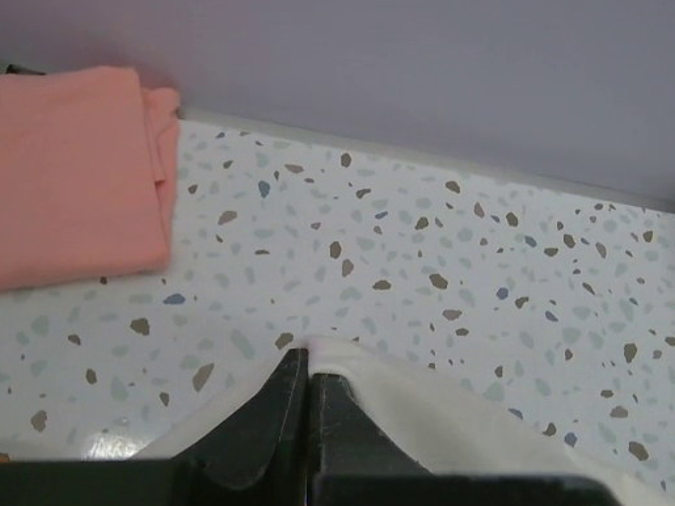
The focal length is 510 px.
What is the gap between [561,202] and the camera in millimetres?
613

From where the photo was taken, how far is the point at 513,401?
481 mm

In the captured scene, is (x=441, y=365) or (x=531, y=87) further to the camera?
(x=531, y=87)

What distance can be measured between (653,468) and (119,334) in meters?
0.515

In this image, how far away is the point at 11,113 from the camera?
1.646 feet

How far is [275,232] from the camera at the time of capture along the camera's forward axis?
0.529 meters

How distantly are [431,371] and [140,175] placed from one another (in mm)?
343

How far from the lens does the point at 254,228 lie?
52.7 cm

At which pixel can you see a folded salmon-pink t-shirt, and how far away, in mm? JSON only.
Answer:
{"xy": [32, 176], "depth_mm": 481}

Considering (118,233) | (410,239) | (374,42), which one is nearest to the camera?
(118,233)

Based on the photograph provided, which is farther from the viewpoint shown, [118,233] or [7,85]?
[7,85]

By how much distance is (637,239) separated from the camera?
1.987ft

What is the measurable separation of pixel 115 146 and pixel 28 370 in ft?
0.746

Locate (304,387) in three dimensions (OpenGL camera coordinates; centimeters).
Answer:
(-0.7, -2.9, -11.1)

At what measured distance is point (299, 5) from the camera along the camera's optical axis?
484 mm

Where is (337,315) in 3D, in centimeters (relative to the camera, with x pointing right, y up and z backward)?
(0.0, -6.1, -49.6)

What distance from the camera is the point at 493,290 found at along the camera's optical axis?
53.9 centimetres

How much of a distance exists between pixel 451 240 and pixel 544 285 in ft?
0.367
